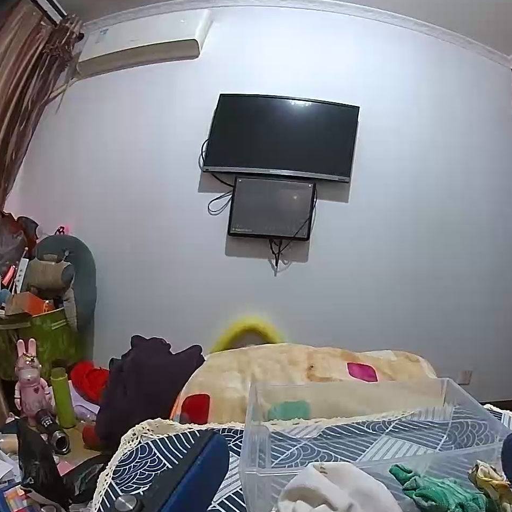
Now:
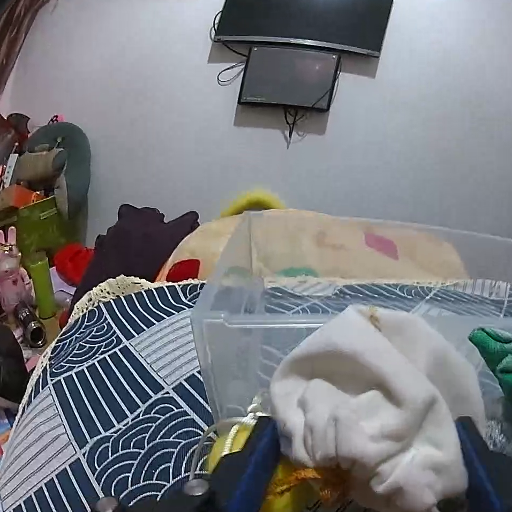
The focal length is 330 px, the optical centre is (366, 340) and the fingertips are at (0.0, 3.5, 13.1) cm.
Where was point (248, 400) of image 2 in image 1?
[268, 510]
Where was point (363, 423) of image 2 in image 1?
out of view
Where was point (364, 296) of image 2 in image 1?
[340, 435]
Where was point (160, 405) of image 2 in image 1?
out of view
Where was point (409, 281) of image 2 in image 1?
[376, 417]
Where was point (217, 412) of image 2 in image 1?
out of view
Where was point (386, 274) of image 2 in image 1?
[366, 401]
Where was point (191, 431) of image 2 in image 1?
out of view
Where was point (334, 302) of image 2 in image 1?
[319, 442]
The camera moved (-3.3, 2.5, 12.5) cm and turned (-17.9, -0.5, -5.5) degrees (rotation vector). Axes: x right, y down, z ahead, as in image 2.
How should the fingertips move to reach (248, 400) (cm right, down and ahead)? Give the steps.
Match in image 1: (268, 510)
Lens distortion: too large to triangulate
Depth by eye ~ 14.4 cm
Right of the camera ~ -5.5 cm
Down from the camera ~ 2.8 cm
Offset = (right, down, depth) - fingertips = (-5.5, 2.8, 14.4) - (0.0, 3.5, 13.1) = (-5.5, -0.7, 1.3) cm
Would closing now pinch that exact spot? no
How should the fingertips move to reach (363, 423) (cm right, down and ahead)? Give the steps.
Match in image 1: out of view, so can't triangulate
Depth by eye ~ 8.8 cm
Right of the camera = (x - centre x) * depth / focal length = (363 - 366) * 8.8 / 330 = -0.1 cm
Down from the camera = (y - centre y) * depth / focal length = (423 - 340) * 8.8 / 330 = 2.2 cm
Offset = (right, down, depth) - fingertips = (-0.1, 2.2, 8.8) - (0.0, 3.5, 13.1) = (-0.1, -1.3, -4.3) cm
Would closing now pinch that exact spot? no
